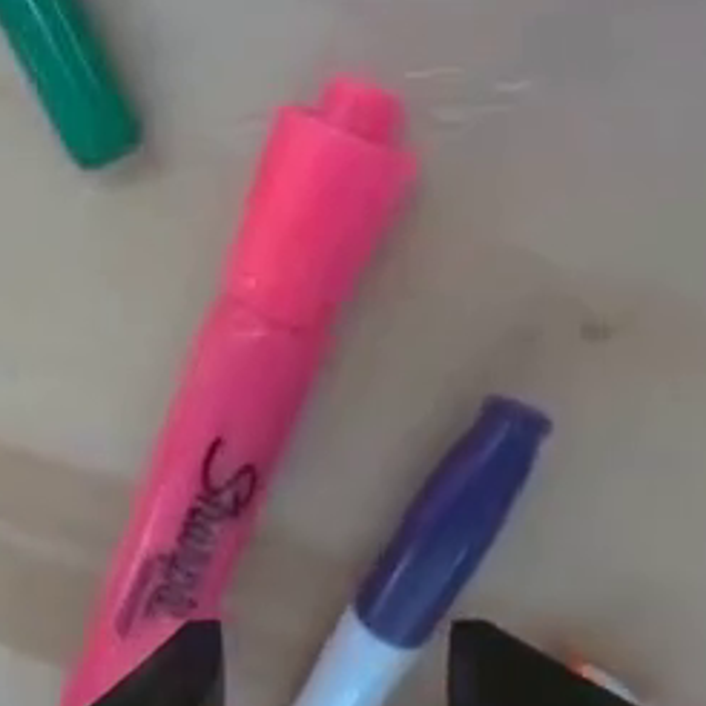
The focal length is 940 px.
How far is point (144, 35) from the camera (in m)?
0.117
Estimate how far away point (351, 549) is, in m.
0.136
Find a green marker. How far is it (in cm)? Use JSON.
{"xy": [101, 113], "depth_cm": 11.6}
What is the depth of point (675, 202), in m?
0.110
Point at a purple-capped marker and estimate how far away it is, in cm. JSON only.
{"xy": [457, 512], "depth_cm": 12.1}
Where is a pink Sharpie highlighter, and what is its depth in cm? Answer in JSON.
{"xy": [337, 170], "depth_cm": 10.6}
